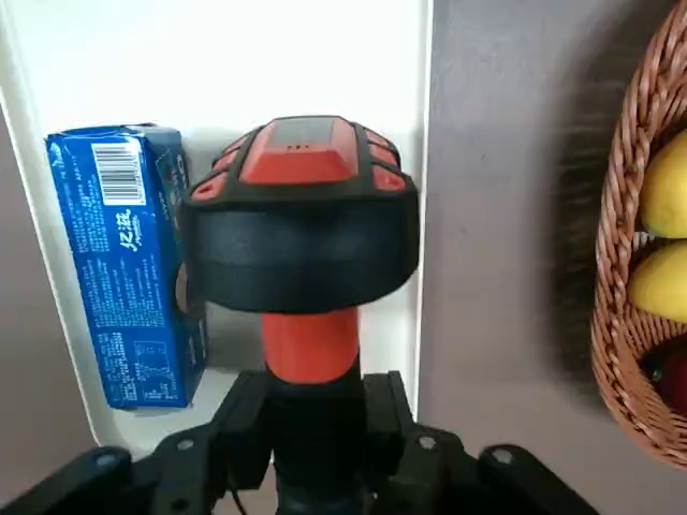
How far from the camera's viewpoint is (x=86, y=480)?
8.5cm

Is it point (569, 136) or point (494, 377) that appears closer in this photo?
point (569, 136)

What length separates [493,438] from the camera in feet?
1.145

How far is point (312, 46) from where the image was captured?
0.253 meters

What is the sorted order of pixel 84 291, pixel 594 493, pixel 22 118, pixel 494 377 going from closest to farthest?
pixel 84 291 < pixel 22 118 < pixel 494 377 < pixel 594 493

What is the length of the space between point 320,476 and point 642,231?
0.879ft

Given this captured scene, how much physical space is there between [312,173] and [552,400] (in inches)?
12.90

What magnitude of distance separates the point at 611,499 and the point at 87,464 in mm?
441

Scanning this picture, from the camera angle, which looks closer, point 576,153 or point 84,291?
point 84,291

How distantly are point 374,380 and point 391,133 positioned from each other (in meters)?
0.182

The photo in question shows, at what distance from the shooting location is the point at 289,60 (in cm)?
25.6

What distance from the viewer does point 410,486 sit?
85mm

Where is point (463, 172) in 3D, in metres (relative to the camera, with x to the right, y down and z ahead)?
(0.078, -0.060, 0.277)

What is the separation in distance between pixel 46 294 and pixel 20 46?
16.8 cm

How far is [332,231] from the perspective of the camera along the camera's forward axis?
8.1cm

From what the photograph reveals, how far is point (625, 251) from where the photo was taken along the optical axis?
0.757 feet

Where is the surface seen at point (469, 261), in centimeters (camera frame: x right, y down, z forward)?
(8.8, -0.1, 29.8)

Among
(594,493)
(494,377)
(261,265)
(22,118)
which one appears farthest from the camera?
(594,493)

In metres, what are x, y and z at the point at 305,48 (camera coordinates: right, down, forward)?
(-0.025, -0.131, 0.253)

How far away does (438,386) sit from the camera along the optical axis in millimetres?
333

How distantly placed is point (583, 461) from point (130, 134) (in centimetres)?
42.4

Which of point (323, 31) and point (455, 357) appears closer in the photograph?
point (323, 31)

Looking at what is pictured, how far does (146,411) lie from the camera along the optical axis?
0.274 metres
